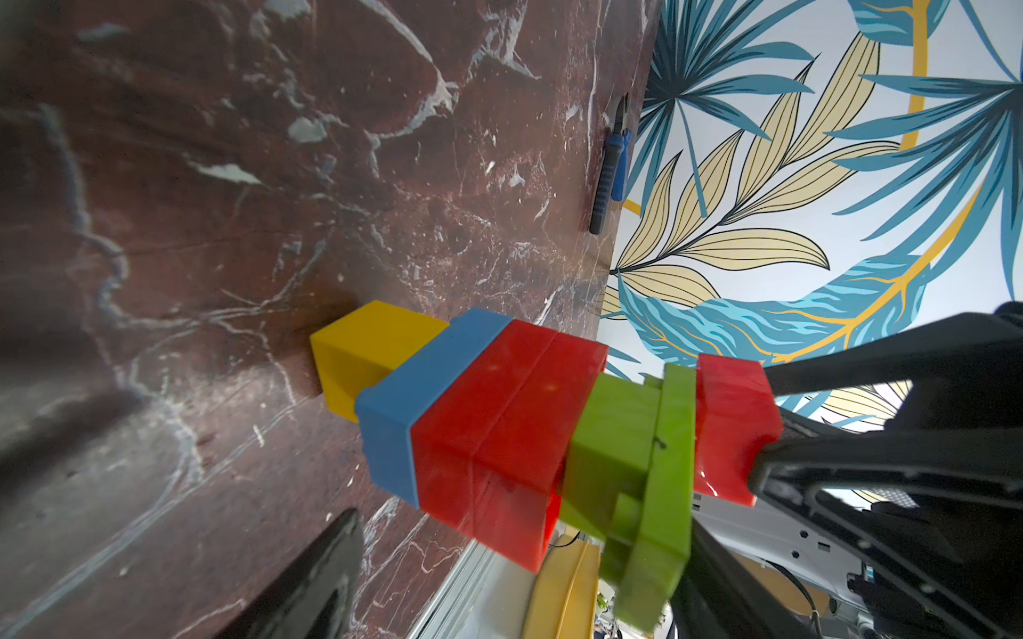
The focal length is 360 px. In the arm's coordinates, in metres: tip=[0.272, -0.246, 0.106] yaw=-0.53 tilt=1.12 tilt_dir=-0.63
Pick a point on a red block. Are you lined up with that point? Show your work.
Red block: pixel (737, 411)
Spot straight below the gripper: (506, 518)
Gap right in the image: about 0.047 m
Gap up in the image: about 0.017 m
Image right, in the arm's axes = (cos(yaw), sin(yaw)) = (cos(-0.53), sin(-0.53)) = (0.863, -0.506)
Image up, in the arm's axes = (-sin(yaw), cos(yaw)) = (0.506, 0.863)
Move = gap right * image right + gap up * image up = 0.047 * (0.863, -0.506) + 0.017 * (0.506, 0.863) = (0.049, -0.009) m
New position = tip + move = (0.272, -0.246) + (0.049, -0.009) = (0.321, -0.255) m
Distance to move = sqrt(0.049^2 + (-0.009)^2) = 0.050 m
Lined up (within 0.02 m)? 0.050 >= 0.02, so no
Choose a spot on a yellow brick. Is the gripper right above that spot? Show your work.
Yellow brick: pixel (378, 336)
Spot straight below the gripper: (506, 518)
Gap right in the image: about 0.027 m, after correcting for the viewing angle (in raw pixels, the point is left of the landing spot)
Gap up in the image: about 0.019 m
Image right, in the arm's axes = (cos(yaw), sin(yaw)) = (cos(-0.53), sin(-0.53)) = (0.863, -0.506)
Image up, in the arm's axes = (-sin(yaw), cos(yaw)) = (0.506, 0.863)
Move = gap right * image right + gap up * image up = 0.027 * (0.863, -0.506) + 0.019 * (0.506, 0.863) = (0.033, 0.003) m
New position = tip + move = (0.272, -0.246) + (0.033, 0.003) = (0.305, -0.243) m
Distance to move = sqrt(0.033^2 + 0.003^2) = 0.033 m
Lined up (within 0.02 m)? 0.033 >= 0.02, so no
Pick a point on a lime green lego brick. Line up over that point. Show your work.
Lime green lego brick: pixel (613, 440)
Spot straight below the gripper: (506, 518)
Gap right in the image: about 0.018 m
Gap up in the image: about 0.020 m
Image right, in the arm's axes = (cos(yaw), sin(yaw)) = (cos(-0.53), sin(-0.53)) = (0.863, -0.506)
Image up, in the arm's axes = (-sin(yaw), cos(yaw)) = (0.506, 0.863)
Move = gap right * image right + gap up * image up = 0.018 * (0.863, -0.506) + 0.020 * (0.506, 0.863) = (0.026, 0.008) m
New position = tip + move = (0.272, -0.246) + (0.026, 0.008) = (0.298, -0.238) m
Distance to move = sqrt(0.026^2 + 0.008^2) = 0.027 m
Lined up to begin with (within 0.02 m)? 0.027 >= 0.02, so no
